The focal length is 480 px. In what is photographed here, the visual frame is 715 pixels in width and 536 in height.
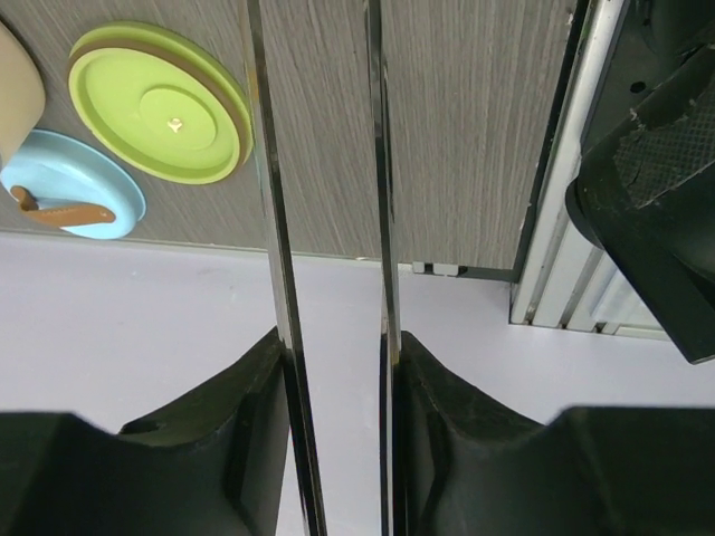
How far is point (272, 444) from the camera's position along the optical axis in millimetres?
89

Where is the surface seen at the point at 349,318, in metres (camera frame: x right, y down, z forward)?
(-0.008, 0.050, 0.475)

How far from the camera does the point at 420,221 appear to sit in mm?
351

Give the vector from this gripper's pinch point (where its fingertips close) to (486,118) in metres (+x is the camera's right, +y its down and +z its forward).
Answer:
(0.076, -0.100, 0.116)

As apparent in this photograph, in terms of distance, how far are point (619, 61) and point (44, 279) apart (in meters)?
0.60

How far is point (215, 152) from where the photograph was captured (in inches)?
12.36

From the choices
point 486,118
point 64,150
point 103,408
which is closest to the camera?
point 486,118

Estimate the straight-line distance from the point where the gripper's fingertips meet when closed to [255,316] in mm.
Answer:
358

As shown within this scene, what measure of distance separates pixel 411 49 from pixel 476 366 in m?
0.29

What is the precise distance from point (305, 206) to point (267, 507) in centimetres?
29.1

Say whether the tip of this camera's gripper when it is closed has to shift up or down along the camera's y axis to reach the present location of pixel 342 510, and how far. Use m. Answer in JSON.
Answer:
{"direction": "down", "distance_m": 0.175}

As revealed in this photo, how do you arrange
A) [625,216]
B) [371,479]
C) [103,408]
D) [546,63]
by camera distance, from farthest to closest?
[103,408] > [371,479] > [546,63] > [625,216]

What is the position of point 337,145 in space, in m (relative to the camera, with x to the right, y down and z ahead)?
(-0.012, -0.076, 0.302)

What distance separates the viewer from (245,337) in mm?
482

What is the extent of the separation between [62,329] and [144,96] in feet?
1.13

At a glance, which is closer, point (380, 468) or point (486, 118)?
point (486, 118)

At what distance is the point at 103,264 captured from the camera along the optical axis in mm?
555

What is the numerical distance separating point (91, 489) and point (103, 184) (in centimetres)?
36.9

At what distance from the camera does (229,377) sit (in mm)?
96

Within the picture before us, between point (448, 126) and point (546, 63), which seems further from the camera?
point (448, 126)

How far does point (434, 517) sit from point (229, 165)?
282 millimetres

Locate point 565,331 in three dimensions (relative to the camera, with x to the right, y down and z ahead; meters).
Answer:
(0.191, 0.058, 0.445)

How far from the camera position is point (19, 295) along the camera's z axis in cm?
54.2

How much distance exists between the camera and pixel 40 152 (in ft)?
1.10

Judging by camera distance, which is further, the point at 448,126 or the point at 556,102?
the point at 448,126

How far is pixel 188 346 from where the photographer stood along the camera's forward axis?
0.48m

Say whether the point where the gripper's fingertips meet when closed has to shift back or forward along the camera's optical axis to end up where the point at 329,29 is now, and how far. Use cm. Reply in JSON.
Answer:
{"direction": "forward", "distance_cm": 8.7}
